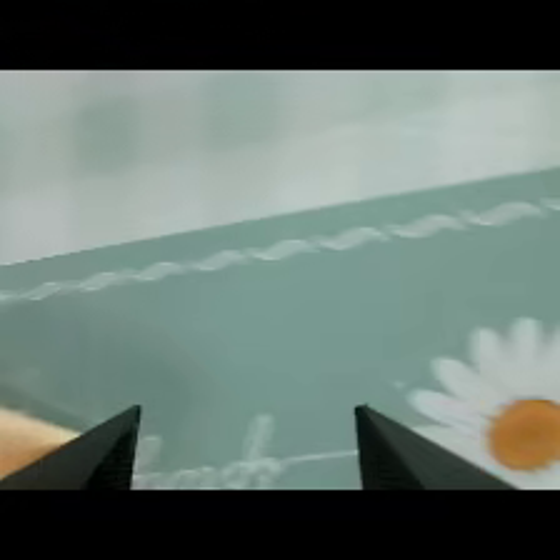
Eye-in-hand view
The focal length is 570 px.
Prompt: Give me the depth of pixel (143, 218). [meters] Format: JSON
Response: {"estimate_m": 0.326}

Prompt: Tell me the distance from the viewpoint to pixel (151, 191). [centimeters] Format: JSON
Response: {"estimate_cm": 32.4}

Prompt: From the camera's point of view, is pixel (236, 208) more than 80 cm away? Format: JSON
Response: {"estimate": false}

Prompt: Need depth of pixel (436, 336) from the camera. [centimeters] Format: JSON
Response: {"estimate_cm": 29.2}

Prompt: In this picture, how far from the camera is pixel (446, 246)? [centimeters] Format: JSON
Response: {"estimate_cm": 28.8}

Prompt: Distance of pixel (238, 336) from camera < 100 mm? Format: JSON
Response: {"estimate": false}

